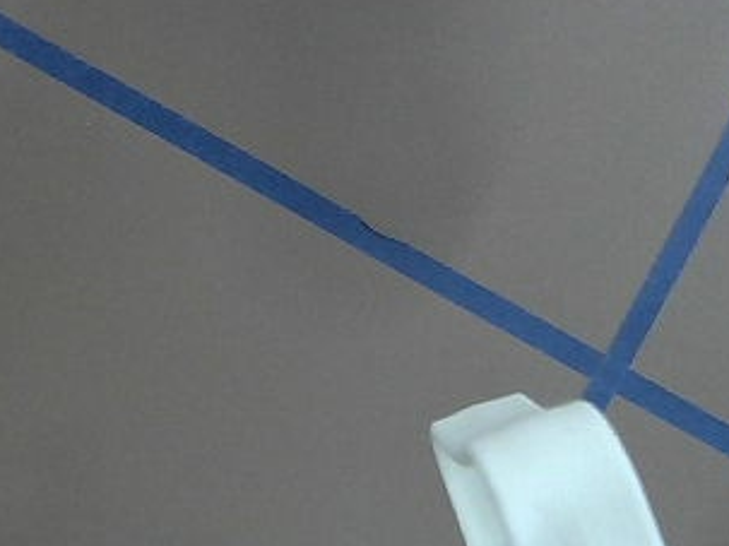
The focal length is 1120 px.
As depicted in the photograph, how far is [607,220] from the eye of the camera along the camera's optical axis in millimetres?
390

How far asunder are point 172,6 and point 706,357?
8.67 inches

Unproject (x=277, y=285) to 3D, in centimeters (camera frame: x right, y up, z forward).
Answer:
(-3.0, -0.4, 38.1)

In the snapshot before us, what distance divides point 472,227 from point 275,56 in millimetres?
89

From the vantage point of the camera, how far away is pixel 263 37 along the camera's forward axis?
0.38m

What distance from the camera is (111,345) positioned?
37.6 centimetres

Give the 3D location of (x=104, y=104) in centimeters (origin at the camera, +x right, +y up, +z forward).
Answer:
(-8.7, 5.6, 37.4)

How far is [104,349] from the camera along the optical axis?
0.38 metres

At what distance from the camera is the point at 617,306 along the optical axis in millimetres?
391

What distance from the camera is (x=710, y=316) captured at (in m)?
0.40

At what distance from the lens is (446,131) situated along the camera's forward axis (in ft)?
1.26

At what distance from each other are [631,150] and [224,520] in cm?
19.0

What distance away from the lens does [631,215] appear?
1.283 ft

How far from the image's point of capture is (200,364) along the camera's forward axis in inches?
14.92

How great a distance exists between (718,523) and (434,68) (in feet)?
0.62

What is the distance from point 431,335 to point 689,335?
0.298 ft

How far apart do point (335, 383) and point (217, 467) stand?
0.05 metres

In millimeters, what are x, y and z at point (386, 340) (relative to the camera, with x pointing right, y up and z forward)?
(7, -23, 384)
